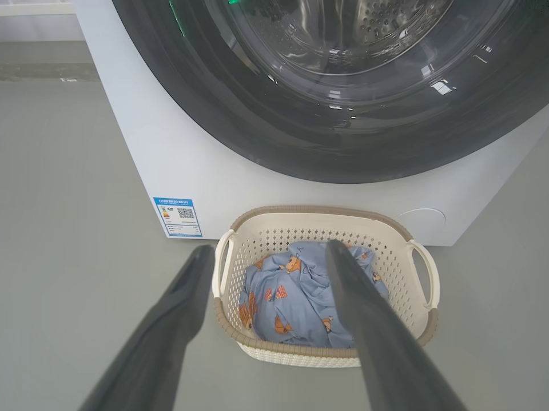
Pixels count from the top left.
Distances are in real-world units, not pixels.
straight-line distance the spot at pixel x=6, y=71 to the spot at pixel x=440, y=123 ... 134.3 cm
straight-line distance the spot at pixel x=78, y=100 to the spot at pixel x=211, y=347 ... 93.5 cm
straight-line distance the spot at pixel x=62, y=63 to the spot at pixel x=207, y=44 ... 103.1 cm
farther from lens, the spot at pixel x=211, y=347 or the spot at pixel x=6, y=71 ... the spot at pixel x=6, y=71
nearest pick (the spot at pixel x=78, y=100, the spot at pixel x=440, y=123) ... the spot at pixel x=440, y=123
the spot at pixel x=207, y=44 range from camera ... 27.3 cm
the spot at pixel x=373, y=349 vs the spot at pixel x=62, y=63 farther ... the spot at pixel x=62, y=63
